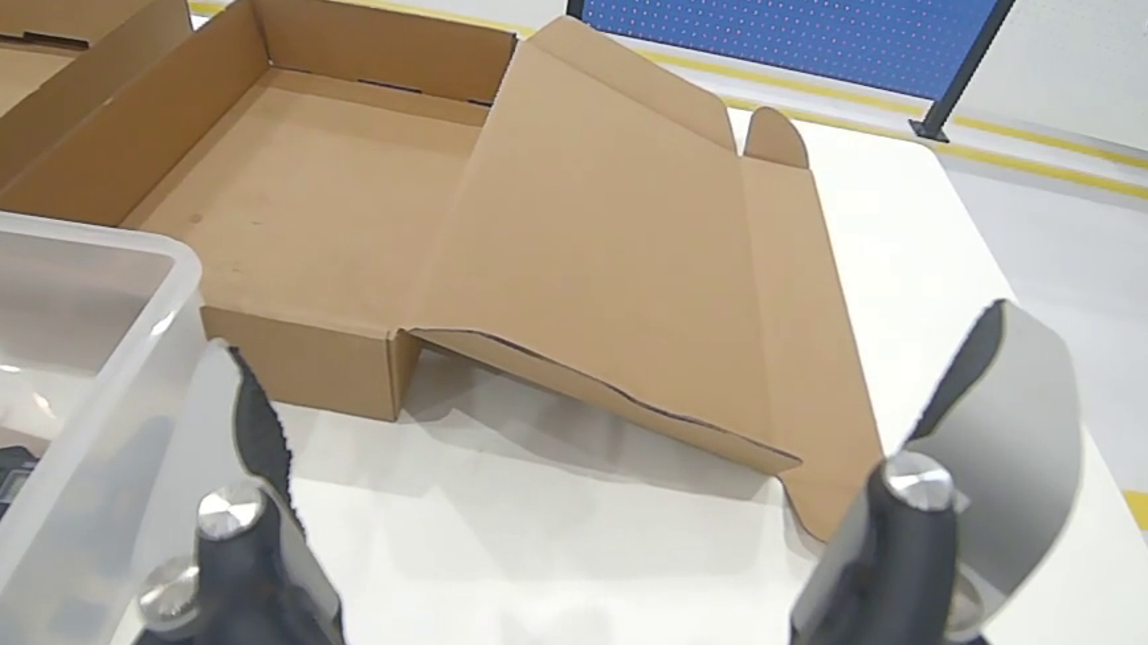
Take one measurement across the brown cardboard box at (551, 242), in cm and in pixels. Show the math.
True size ≈ 47.9 cm
Edge pixels: (82, 124), (846, 317)
Size in pixels = √((846 − 82)² + (317 − 124)²) = 788 px
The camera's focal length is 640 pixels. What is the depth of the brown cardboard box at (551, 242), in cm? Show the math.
Depth = focal length × true size / size in pixels = 640 × 47.9 / 788 = 38.9 cm
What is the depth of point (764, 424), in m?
0.31
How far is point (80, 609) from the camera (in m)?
0.21
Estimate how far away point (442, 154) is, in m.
0.48
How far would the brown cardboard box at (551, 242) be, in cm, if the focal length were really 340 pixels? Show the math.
Depth = focal length × true size / size in pixels = 340 × 47.9 / 788 = 20.7 cm
